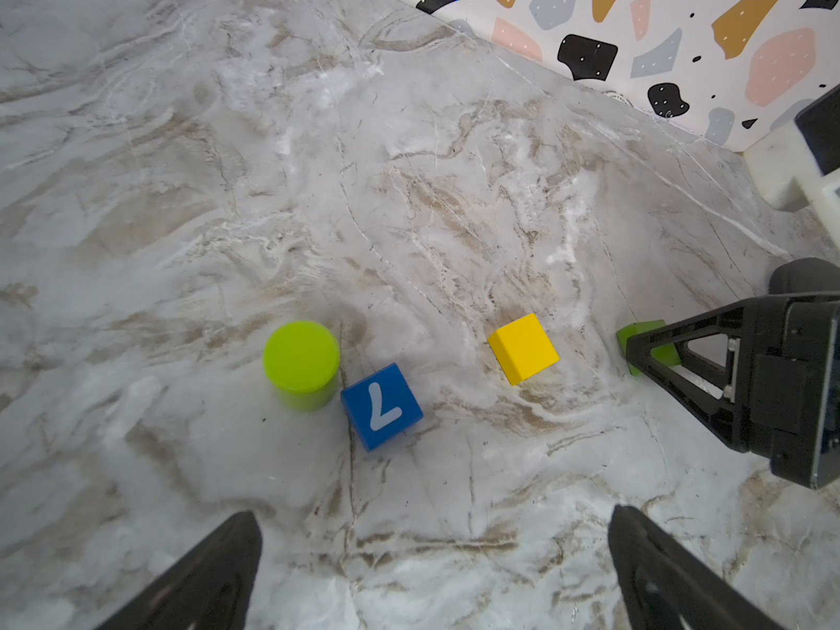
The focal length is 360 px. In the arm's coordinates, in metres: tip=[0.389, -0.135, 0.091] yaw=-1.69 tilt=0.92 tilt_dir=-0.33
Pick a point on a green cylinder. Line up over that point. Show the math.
Green cylinder: at (301, 363)
Going straight down, the gripper lands at: (387, 524)
Offset right in the image ≈ -0.044 m
Offset up in the image ≈ 0.056 m
Image right, in the arm's axes = (cos(yaw), sin(yaw)) = (cos(-1.69), sin(-1.69)) = (-0.119, -0.993)
Image up, in the arm's axes = (-sin(yaw), cos(yaw)) = (0.993, -0.119)
Move = offset right × image right + offset up × image up = -0.044 × (-0.119, -0.993) + 0.056 × (0.993, -0.119) = (0.061, 0.037) m
Target = tip + move = (0.389, -0.135) + (0.061, 0.037) = (0.450, -0.098) m
Length of the move = √(0.061² + 0.037²) = 0.071 m
Lined up before moving (within 0.02 m)? 0.071 ≥ 0.02, so no
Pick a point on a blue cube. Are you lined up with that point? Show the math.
Blue cube: at (381, 406)
Going straight down, the gripper lands at: (387, 524)
Offset right in the image ≈ -0.008 m
Offset up in the image ≈ 0.047 m
Image right, in the arm's axes = (cos(yaw), sin(yaw)) = (cos(-1.69), sin(-1.69)) = (-0.119, -0.993)
Image up, in the arm's axes = (-sin(yaw), cos(yaw)) = (0.993, -0.119)
Move = offset right × image right + offset up × image up = -0.008 × (-0.119, -0.993) + 0.047 × (0.993, -0.119) = (0.048, 0.002) m
Target = tip + move = (0.389, -0.135) + (0.048, 0.002) = (0.437, -0.133) m
Length of the move = √(0.048² + 0.002²) = 0.048 m
Lined up (within 0.02 m)? 0.048 ≥ 0.02, so no
